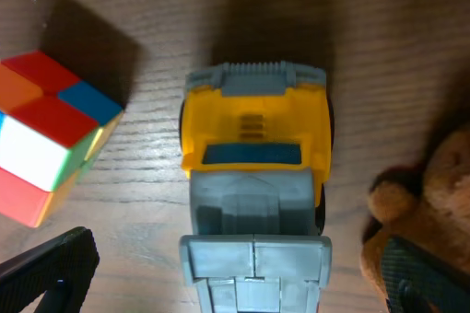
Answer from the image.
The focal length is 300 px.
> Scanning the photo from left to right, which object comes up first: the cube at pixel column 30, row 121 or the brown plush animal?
The cube.
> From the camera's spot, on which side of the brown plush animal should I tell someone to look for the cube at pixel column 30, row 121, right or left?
Left.
